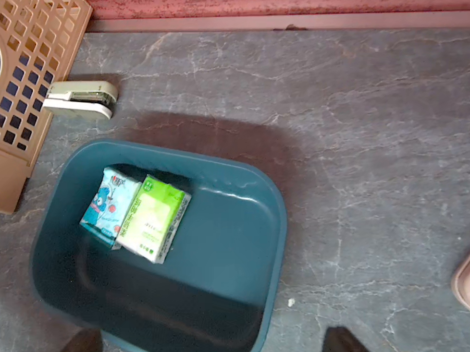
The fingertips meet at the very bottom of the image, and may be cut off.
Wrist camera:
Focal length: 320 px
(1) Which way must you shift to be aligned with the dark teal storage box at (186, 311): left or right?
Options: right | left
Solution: left
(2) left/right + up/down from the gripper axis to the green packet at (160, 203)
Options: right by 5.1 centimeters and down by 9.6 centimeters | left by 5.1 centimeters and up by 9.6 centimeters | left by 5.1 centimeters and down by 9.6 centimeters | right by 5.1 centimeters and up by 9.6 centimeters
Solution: left by 5.1 centimeters and down by 9.6 centimeters
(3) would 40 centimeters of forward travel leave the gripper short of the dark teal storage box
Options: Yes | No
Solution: No
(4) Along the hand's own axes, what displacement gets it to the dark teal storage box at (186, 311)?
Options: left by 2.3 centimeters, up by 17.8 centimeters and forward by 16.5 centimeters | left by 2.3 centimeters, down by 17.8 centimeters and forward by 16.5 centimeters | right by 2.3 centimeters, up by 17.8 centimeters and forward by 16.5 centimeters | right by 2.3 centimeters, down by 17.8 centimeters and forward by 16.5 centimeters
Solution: left by 2.3 centimeters, down by 17.8 centimeters and forward by 16.5 centimeters
